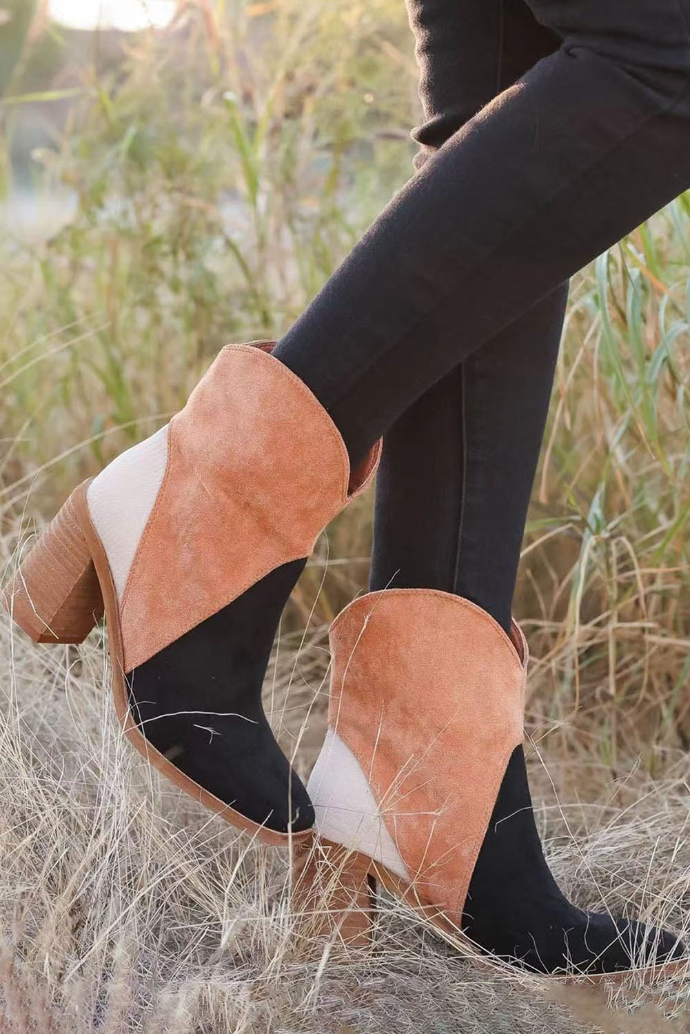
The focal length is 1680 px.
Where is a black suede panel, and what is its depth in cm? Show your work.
Position in the image: (225, 707)
Opposite edges: (214, 614), (241, 813)
Size in pixels = sqrt((241 - 214)^2 + (813 - 614)^2) = 201 px
Physical size ≈ 11.1 cm
Depth = focal length * physical size / size in pixels = 1680 * 11.1 / 201 = 92.8 cm
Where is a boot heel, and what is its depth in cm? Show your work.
Position in the image: (333, 893)
Opposite edges: (313, 844), (356, 946)
Size in pixels = sqrt((356 - 313)^2 + (946 - 844)^2) = 111 px
Physical size ≈ 6.4 cm
Depth = focal length * physical size / size in pixels = 1680 * 6.4 / 111 = 96.9 cm
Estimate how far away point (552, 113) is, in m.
0.842
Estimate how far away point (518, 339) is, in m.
0.955
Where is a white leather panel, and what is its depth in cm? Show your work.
Position in the image: (127, 500)
Opposite edges: (119, 600), (167, 424)
Size in pixels = sqrt((167 - 119)^2 + (600 - 424)^2) = 182 px
Physical size ≈ 10.1 cm
Depth = focal length * physical size / size in pixels = 1680 * 10.1 / 182 = 93.2 cm
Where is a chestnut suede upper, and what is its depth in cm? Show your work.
Position in the image: (429, 723)
Opposite edges: (410, 589), (456, 921)
Size in pixels = sqrt((456 - 410)^2 + (921 - 589)^2) = 335 px
Physical size ≈ 19.2 cm
Depth = focal length * physical size / size in pixels = 1680 * 19.2 / 335 = 96.3 cm
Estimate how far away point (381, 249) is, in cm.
87.8
